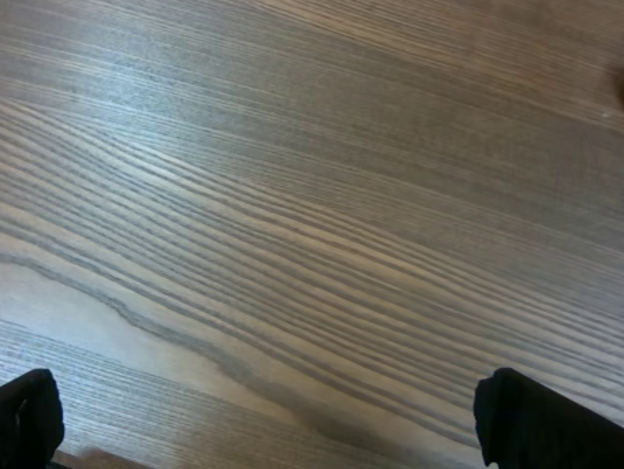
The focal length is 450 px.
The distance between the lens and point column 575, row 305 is 32.2 cm.
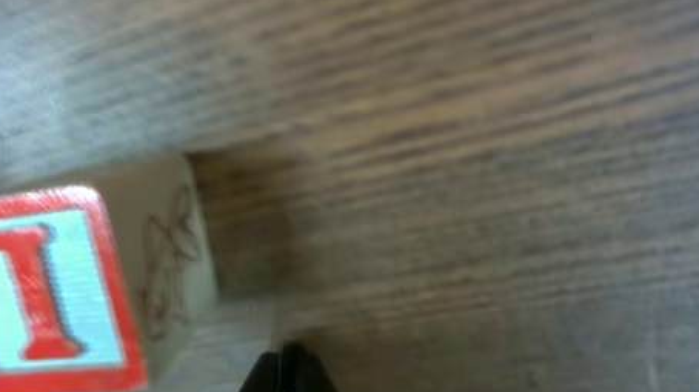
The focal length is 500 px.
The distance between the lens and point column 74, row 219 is 5.8 cm.
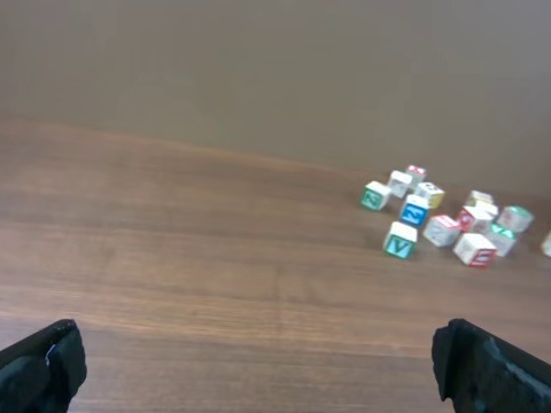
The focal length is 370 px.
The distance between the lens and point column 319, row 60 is 56.5 cm.
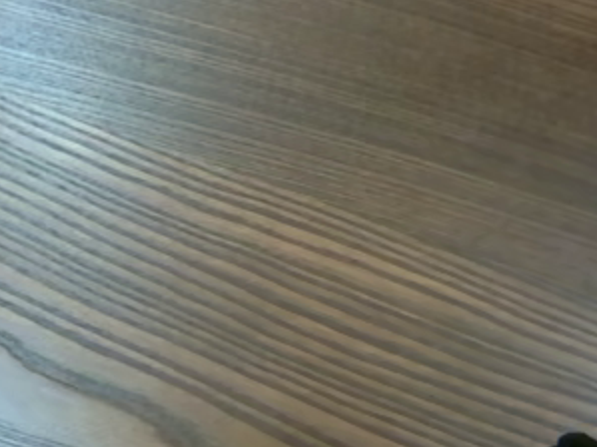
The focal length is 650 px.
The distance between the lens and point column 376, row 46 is 32.2 cm.
